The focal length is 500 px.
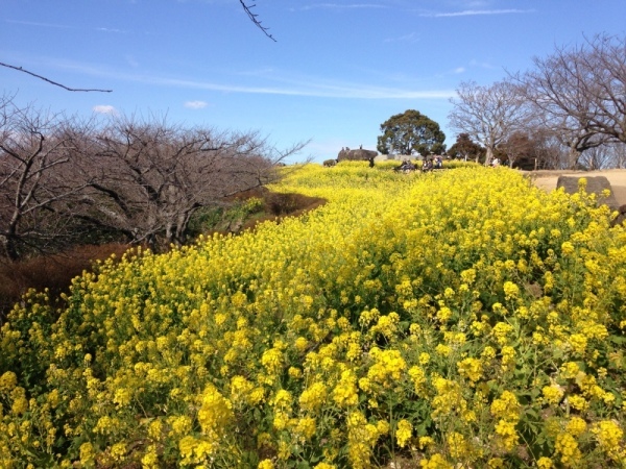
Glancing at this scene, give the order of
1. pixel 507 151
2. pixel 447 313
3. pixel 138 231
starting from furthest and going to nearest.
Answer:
pixel 507 151 → pixel 138 231 → pixel 447 313

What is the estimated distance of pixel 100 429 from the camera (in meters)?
3.43

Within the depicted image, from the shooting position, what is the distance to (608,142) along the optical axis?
22844 millimetres

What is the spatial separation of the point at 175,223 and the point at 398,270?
772 cm

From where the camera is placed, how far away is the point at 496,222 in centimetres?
538

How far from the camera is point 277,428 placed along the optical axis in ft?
9.53

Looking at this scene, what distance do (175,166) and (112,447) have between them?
7.31 m

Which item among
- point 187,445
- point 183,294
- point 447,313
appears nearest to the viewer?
point 187,445

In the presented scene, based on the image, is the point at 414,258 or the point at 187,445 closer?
the point at 187,445

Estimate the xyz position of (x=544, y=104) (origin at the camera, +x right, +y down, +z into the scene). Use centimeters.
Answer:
(916, -515, 1962)

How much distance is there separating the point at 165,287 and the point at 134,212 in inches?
220

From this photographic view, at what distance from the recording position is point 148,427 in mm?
3145

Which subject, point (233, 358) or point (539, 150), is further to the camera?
point (539, 150)

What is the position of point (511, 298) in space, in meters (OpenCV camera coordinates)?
(1.57, 0.51, 3.92)

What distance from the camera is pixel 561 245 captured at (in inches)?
186

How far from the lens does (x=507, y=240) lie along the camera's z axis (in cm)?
501

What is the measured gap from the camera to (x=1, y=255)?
8.10m

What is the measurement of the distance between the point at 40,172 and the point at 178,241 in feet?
14.1

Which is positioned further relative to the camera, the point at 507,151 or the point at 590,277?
the point at 507,151

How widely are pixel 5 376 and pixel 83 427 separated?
2.50 ft

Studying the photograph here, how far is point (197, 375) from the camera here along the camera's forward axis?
3.78 metres

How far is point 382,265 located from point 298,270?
2.90 ft

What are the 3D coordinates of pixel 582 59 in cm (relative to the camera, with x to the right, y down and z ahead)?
(1004, -651, 1844)
